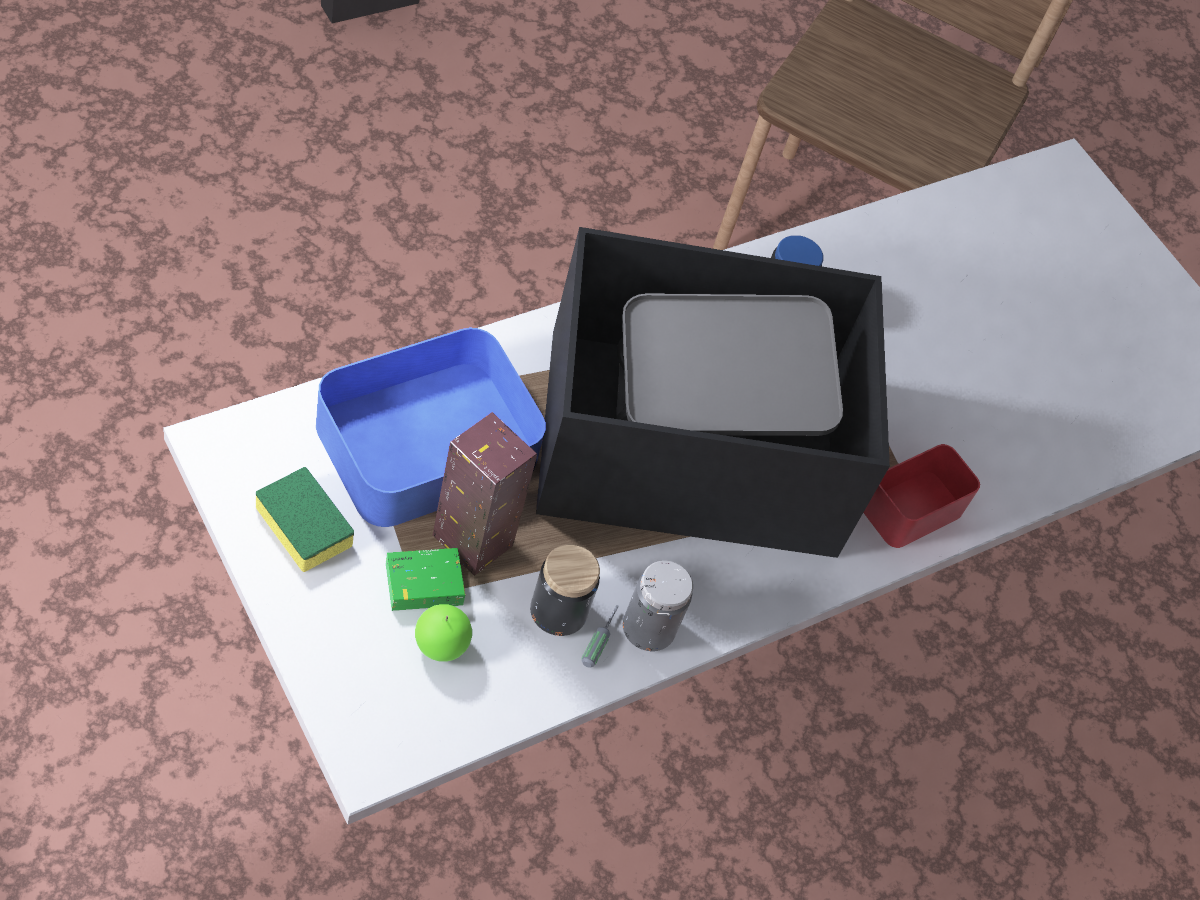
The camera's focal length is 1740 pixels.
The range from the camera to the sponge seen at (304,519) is 7.0 ft.
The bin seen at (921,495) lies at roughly 7.7 ft from the camera.
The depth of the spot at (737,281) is 7.5 ft.
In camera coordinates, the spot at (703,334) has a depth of 7.3 ft.
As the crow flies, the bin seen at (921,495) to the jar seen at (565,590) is 1.9 ft.
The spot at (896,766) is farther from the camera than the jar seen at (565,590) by 3.4 ft.
